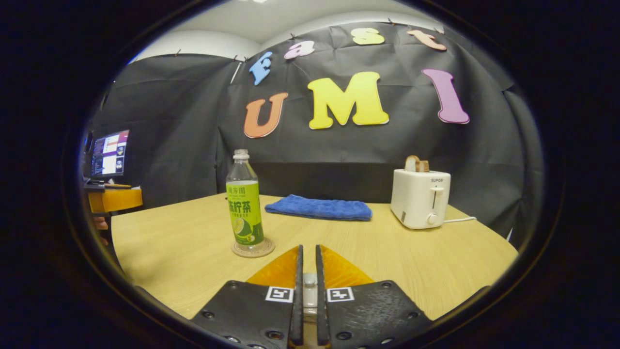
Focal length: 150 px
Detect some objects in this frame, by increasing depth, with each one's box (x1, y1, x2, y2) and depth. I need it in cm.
- green labeled plastic bottle: [226, 149, 264, 252]; 22.7 cm
- round coaster: [232, 238, 275, 258]; 27.5 cm
- white toaster: [391, 169, 451, 229]; 30.1 cm
- blue towel: [265, 195, 372, 221]; 52.8 cm
- colorful letter: [308, 72, 389, 129]; 55.0 cm
- colorful letter: [244, 93, 288, 138]; 83.2 cm
- colorful letter: [249, 51, 273, 85]; 84.0 cm

